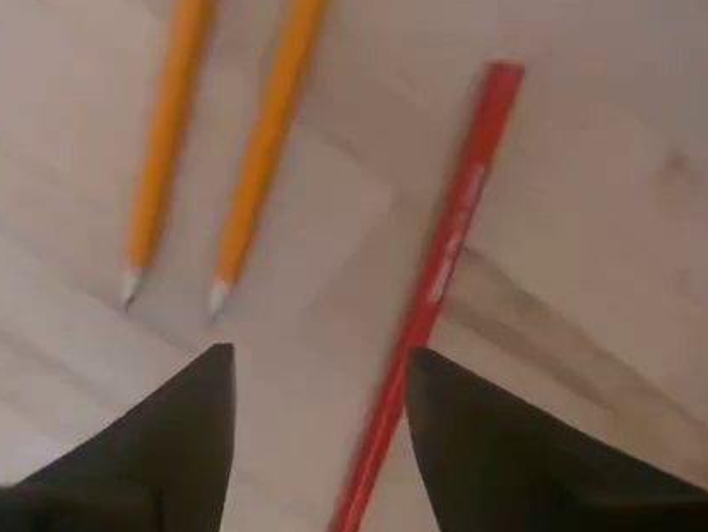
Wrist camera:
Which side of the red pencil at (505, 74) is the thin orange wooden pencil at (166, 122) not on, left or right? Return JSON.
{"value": "right"}
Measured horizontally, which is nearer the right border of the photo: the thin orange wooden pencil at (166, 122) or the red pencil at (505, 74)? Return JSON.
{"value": "the red pencil"}
